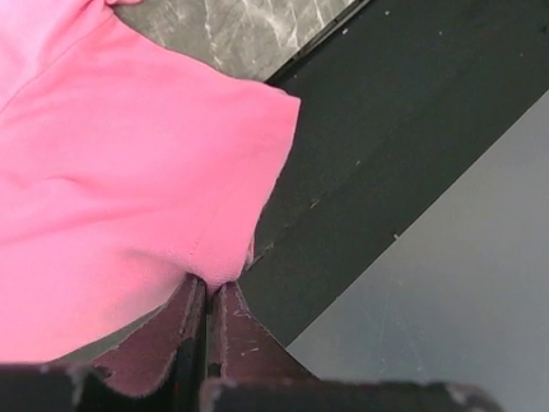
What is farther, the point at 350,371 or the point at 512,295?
the point at 512,295

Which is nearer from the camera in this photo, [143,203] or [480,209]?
[143,203]

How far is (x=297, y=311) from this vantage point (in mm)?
292

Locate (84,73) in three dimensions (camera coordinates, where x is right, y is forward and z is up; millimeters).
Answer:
(-90, 231, 63)

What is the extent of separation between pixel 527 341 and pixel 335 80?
0.237 meters

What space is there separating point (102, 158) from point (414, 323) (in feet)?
0.716

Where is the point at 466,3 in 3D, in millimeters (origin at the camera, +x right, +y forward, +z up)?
(109, 296, 115)

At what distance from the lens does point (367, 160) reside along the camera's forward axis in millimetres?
291

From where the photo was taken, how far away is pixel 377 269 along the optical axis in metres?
0.308

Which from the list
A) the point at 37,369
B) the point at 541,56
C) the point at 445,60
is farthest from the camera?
the point at 541,56

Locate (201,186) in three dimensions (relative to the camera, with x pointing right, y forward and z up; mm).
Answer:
(-35, 235, 9)

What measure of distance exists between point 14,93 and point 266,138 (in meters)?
0.120

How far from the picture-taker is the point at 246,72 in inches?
10.22

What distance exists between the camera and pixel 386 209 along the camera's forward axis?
0.988 feet

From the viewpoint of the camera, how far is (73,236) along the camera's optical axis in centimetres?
22.7

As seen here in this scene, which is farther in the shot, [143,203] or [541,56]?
[541,56]

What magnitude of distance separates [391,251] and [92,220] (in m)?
0.177

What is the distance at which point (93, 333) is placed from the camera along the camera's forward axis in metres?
0.237

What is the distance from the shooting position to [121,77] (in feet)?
0.777

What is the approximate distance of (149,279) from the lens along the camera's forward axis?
0.230 metres

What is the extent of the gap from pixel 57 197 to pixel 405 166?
19.4 cm

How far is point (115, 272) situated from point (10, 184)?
6.5 cm

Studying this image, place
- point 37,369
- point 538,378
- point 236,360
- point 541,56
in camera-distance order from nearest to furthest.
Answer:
point 37,369 → point 236,360 → point 541,56 → point 538,378
